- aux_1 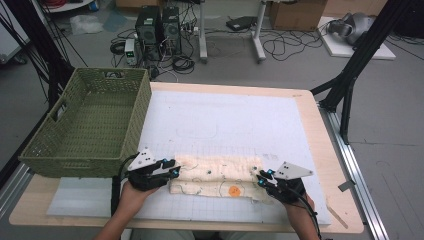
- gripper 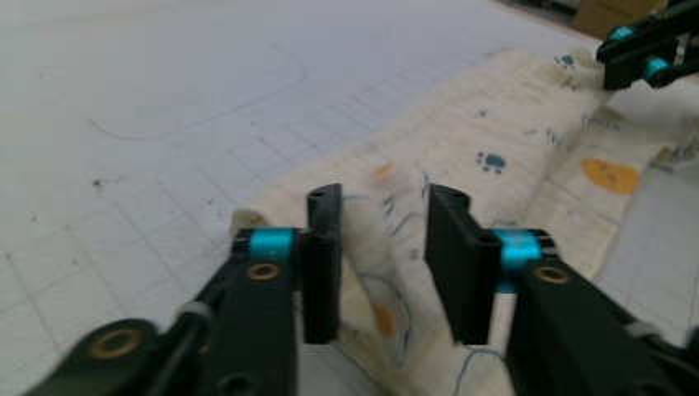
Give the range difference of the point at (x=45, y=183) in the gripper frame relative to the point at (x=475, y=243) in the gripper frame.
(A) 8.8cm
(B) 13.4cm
A
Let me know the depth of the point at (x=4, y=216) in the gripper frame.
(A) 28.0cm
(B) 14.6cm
B
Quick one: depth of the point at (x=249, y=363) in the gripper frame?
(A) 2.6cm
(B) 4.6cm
B
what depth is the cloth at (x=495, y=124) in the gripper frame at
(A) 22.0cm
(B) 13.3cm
A
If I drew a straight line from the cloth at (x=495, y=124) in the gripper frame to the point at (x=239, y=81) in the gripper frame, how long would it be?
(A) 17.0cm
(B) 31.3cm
A
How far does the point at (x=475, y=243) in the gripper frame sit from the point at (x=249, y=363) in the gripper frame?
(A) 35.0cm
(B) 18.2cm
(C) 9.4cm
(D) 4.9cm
D
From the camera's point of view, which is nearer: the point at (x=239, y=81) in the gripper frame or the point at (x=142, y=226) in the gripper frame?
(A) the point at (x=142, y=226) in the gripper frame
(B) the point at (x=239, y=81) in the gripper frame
A
